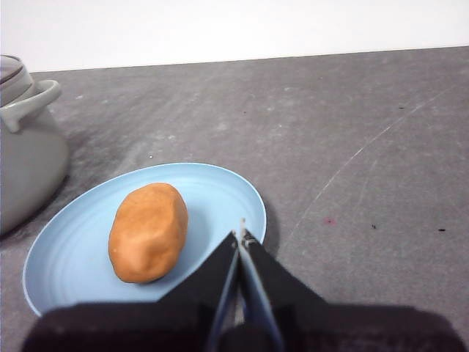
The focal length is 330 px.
I need the width of the potato at [148, 231]. Round it.

Around 2 inches.

What is the longest dimension of the potato at [148, 231]? Round it.

Around 3 inches.

Could you tell me how far apart the plate at [72, 241] and the potato at [148, 231] really are? Round it.

Around 5 inches.

